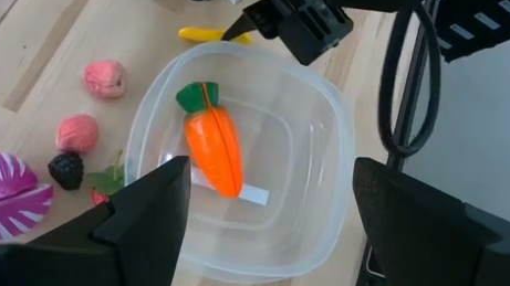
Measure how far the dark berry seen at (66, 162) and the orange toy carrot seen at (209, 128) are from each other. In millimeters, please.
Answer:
About 103 mm.
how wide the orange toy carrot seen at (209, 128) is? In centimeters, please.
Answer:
About 3.6 cm.
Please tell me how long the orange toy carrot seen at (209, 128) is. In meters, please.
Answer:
About 0.092 m.
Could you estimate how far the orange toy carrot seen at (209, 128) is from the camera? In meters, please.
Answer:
About 0.267 m.
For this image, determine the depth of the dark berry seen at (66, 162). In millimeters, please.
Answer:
About 250 mm.
